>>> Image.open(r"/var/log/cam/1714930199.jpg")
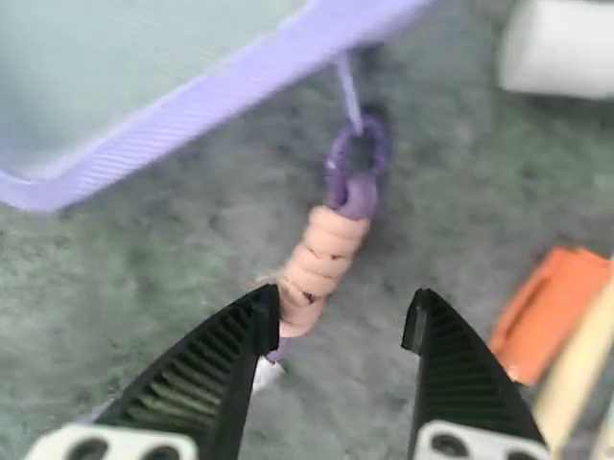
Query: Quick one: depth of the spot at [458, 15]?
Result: 110 mm.
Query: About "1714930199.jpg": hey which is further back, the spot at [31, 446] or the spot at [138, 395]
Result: The spot at [31, 446].
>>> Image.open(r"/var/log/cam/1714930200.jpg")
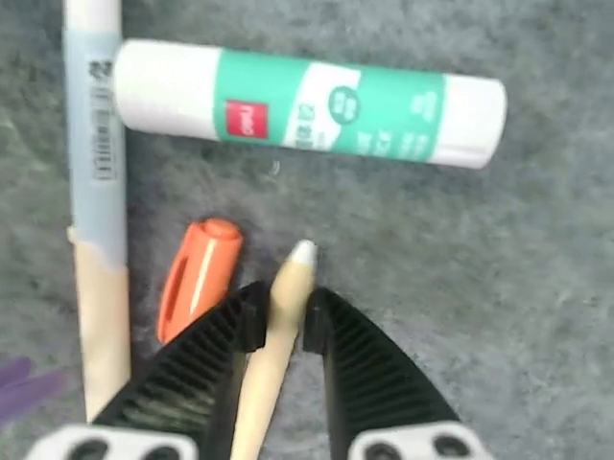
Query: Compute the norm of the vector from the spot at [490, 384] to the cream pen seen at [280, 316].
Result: 66 mm.
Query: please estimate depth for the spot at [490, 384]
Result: 128 mm.
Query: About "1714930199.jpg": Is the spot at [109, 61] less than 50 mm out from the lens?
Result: No.
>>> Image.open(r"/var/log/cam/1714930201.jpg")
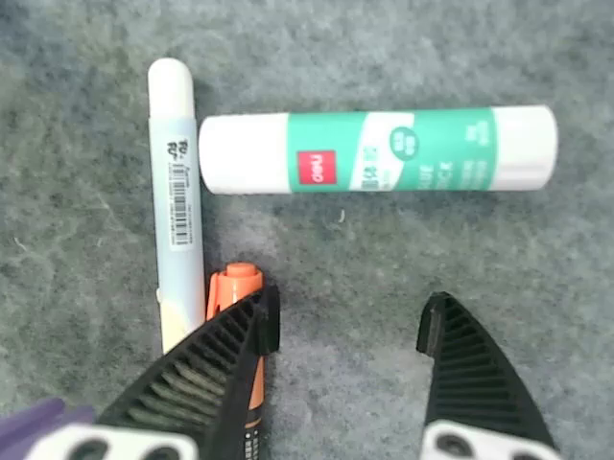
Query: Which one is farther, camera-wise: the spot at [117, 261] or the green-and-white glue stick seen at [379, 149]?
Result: The spot at [117, 261].
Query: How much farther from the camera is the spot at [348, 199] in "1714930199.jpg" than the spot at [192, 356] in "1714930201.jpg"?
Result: 25 mm.
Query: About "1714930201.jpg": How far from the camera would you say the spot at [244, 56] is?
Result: 120 mm.
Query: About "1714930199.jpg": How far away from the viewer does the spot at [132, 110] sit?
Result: 124 mm.
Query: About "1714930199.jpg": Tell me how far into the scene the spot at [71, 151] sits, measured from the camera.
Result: 129 mm.
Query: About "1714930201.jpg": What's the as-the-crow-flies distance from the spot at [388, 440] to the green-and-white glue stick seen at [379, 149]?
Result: 85 mm.
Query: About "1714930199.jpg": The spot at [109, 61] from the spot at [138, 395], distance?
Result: 90 mm.
